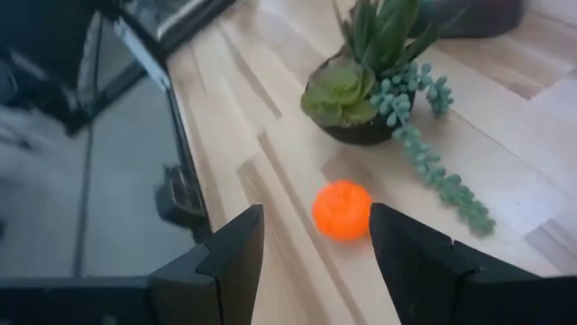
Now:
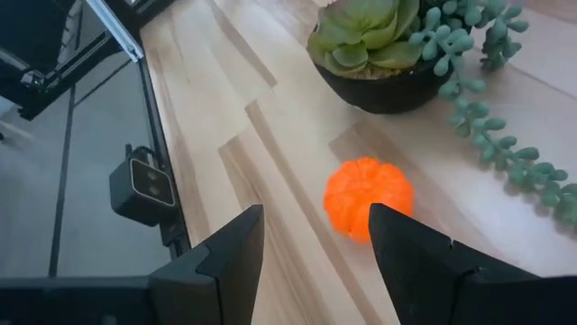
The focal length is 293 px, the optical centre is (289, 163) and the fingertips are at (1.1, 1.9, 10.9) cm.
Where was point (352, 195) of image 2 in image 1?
[333, 208]
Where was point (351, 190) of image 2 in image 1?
[332, 204]
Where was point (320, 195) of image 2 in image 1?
[314, 207]
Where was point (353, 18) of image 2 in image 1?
[331, 85]
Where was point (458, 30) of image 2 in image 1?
[402, 94]
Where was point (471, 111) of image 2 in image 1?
[415, 149]
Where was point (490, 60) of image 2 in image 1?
[436, 108]
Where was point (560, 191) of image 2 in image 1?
[470, 206]
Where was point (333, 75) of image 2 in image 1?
[318, 123]
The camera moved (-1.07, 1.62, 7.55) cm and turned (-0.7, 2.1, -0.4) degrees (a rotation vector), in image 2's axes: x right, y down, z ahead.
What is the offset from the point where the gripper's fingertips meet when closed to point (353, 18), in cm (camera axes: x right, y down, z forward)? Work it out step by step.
Match in image 1: (331, 85)
Lens distortion: small
Without the rotation = (331, 85) rotated by (0.7, -2.1, 0.4) degrees = (321, 82)
Parallax in y = 82 − 18 = 64 px
Pixels from centre = 82 − 163 = -81 px
Depth = (focal length × move down − pixels from centre × move ahead) / parallax = (293 × 1.62 − (-81) × 7.55) / 64 = (474.66 − (-611.55)) / 64 = 1086.21 / 64 = 17.0 cm
Right of the camera = (x − centre x) × depth / focal length = (353 − 289) × 17.0 / 293 = 3.7 cm
Down from the camera = (y − centre y) × depth / focal length = (18 − 163) × 17.0 / 293 = -8.4 cm
Offset = (right, down, depth) − fingertips = (3.7, -8.4, 17.0) − (1.1, 1.9, 10.9) = (2.6, -10.3, 6.1) cm
Between the fingers? no
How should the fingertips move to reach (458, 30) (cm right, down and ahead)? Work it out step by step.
Match in image 1: (402, 94)
Lens distortion: small
Without the rotation = (402, 94) rotated by (0.7, -2.1, 0.4) degrees = (391, 92)
Parallax in x = 391 − 458 = -67 px
Pixels from centre = 391 − 289 = 102 px
Depth = (focal length × move right − pixels from centre × move ahead) / parallax = (293 × (-1.07) − 102 × 7.55) / (-67) = (-313.51 − 770.1) / (-67) = -1083.61 / (-67) = 16.2 cm
Right of the camera = (x − centre x) × depth / focal length = (458 − 289) × 16.2 / 293 = 9.3 cm
Down from the camera = (y − centre y) × depth / focal length = (30 − 163) × 16.2 / 293 = -7.4 cm
Offset = (right, down, depth) − fingertips = (9.3, -7.4, 16.2) − (1.1, 1.9, 10.9) = (8.2, -9.3, 5.3) cm
Between the fingers? no
